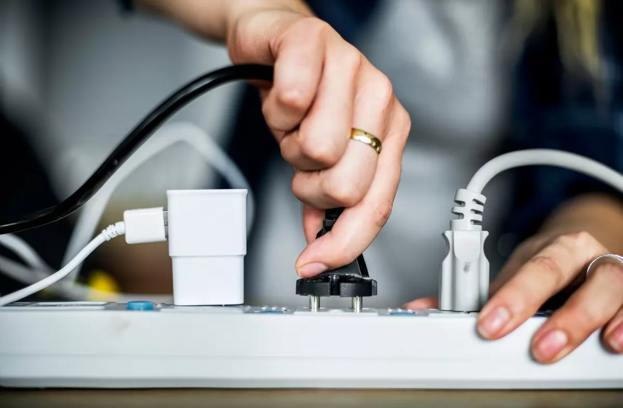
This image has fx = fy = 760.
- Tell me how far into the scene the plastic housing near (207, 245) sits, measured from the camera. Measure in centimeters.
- 33.8 centimeters.
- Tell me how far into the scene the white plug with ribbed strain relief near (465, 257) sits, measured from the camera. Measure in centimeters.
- 34.1 centimeters.
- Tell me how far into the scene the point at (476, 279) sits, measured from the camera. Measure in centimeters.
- 34.0 centimeters.
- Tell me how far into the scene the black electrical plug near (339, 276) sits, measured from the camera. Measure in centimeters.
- 35.0 centimeters.
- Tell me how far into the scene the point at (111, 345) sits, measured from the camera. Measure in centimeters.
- 30.8 centimeters.
